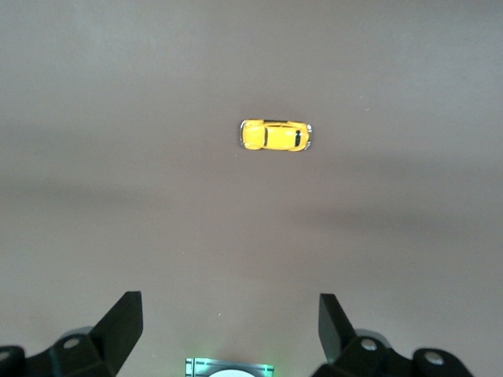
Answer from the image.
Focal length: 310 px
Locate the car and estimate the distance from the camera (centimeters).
column 275, row 136, 46.4 centimetres

